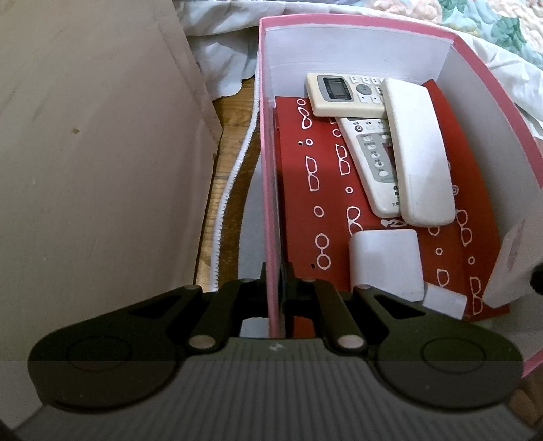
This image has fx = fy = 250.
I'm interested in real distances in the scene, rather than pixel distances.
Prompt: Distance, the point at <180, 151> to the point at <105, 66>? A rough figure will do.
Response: About 92 millimetres, straight-line.

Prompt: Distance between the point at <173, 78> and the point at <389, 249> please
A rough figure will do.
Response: roughly 177 millimetres

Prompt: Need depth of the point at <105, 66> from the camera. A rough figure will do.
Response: Its depth is about 79 millimetres.

